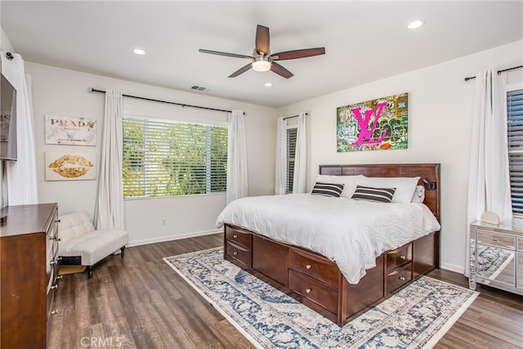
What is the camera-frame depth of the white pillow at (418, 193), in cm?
351.0
